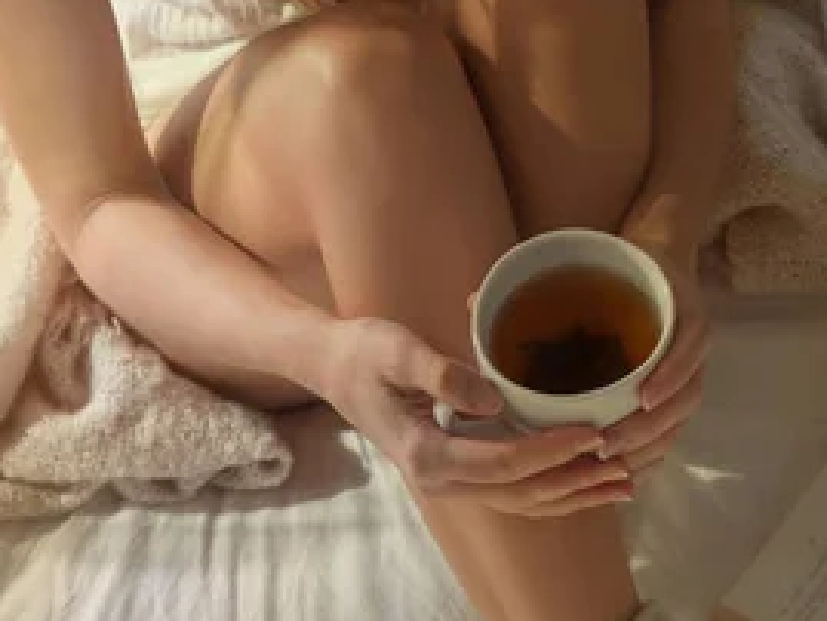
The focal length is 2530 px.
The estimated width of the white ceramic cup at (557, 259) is 8.3 cm.
